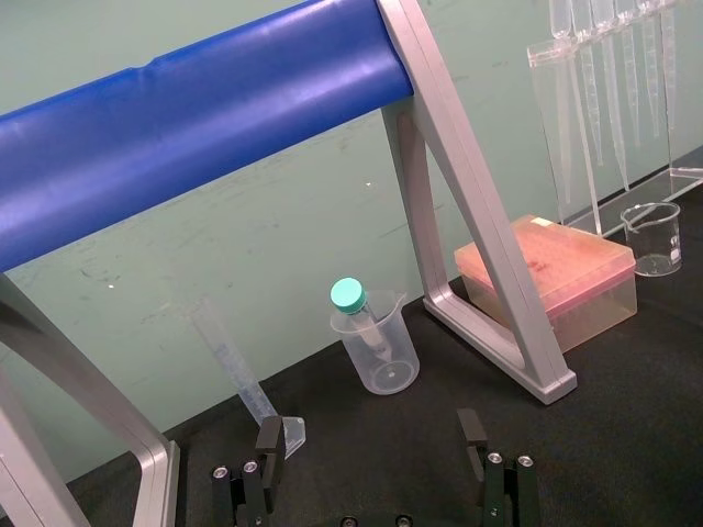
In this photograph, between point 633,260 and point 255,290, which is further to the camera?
point 255,290

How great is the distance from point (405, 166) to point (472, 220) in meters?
0.099

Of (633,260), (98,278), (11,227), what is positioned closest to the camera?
(11,227)

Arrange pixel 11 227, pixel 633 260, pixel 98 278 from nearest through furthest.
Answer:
pixel 11 227 → pixel 633 260 → pixel 98 278

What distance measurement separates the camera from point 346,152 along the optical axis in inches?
26.21

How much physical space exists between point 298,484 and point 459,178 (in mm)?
239

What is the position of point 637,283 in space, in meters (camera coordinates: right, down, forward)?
(0.221, 0.016, 0.338)

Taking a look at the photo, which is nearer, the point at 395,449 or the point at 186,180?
the point at 186,180

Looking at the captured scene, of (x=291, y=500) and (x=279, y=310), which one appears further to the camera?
(x=279, y=310)

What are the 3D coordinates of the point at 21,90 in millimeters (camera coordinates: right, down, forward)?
(-413, -214, 534)

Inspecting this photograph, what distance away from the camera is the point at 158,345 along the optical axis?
0.688m

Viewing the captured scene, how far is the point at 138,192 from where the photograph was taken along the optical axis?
9.11 inches

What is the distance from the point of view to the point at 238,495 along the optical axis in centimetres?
14.4

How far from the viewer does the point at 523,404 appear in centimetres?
29.3

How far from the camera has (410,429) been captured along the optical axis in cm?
31.4

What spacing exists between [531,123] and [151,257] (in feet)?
2.165

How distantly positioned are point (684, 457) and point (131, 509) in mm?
397

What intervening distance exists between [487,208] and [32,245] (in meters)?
0.251

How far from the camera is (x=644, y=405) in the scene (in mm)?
252

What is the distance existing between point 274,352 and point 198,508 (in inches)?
16.16

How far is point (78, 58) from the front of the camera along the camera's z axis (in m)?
0.539

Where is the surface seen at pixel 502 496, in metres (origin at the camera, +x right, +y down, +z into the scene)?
(0.045, 0.071, 0.131)

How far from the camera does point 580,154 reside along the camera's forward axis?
1.022 ft
